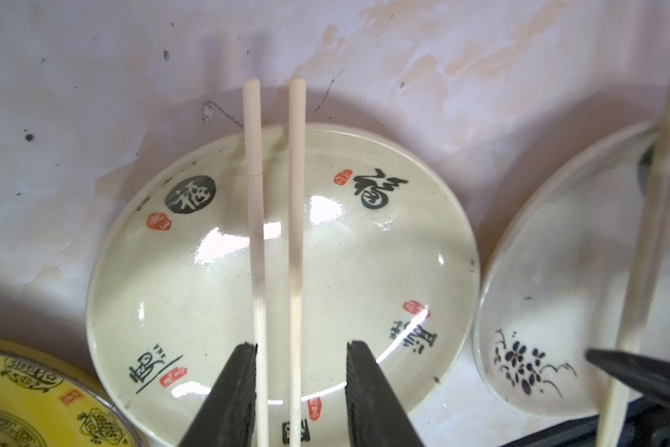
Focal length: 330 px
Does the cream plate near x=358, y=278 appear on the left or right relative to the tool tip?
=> right
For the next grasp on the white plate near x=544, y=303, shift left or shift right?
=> right
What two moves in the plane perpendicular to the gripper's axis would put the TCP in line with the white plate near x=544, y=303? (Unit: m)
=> right 0.13; down 0.04
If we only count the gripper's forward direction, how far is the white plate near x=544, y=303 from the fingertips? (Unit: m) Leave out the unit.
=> 0.06
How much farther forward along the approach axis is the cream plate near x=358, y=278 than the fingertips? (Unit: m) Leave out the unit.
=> 0.05
